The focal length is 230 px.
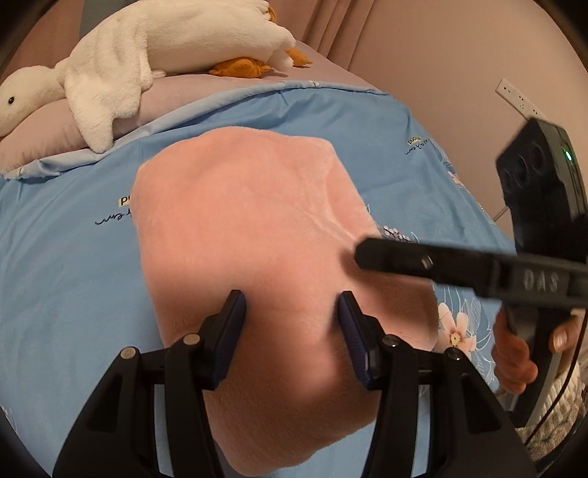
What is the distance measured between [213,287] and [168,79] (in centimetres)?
37.9

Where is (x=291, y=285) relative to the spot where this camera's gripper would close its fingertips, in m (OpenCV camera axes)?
(-0.001, -0.012, -0.020)

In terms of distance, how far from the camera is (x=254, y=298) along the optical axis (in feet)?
0.352

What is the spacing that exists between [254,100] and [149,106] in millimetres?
168

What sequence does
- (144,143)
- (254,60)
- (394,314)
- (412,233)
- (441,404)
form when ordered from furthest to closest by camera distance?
(254,60)
(412,233)
(144,143)
(394,314)
(441,404)

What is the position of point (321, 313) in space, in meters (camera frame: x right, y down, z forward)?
(0.013, 0.036, 0.105)

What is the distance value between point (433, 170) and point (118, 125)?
0.641 meters

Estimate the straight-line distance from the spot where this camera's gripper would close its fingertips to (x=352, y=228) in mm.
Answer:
58

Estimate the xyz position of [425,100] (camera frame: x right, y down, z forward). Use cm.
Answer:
(65.8, -70.2, 83.0)

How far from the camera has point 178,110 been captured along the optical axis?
0.821 ft

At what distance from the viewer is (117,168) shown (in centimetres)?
20.8

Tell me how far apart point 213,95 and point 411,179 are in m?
0.394

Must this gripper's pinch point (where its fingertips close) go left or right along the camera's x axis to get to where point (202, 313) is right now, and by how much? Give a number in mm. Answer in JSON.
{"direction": "left", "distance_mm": 48}

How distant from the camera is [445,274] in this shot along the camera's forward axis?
0.080 metres

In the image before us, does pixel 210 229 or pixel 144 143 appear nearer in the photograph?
pixel 210 229

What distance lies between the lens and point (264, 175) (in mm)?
145

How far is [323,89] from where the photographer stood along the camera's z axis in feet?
1.238

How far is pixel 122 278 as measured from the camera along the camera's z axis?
0.513 ft

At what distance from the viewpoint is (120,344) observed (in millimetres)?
125

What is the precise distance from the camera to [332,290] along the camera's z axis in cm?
11.3

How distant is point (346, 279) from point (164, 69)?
46.5 cm

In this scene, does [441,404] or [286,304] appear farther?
[286,304]

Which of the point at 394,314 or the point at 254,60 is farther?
the point at 254,60

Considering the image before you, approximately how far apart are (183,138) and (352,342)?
307 millimetres

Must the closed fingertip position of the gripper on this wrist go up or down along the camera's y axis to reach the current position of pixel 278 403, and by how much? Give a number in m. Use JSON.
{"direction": "down", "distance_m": 0.043}

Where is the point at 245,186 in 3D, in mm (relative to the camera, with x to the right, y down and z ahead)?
(-31, -34, 137)

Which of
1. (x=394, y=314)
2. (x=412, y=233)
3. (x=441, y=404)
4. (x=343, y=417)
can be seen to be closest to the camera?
(x=441, y=404)
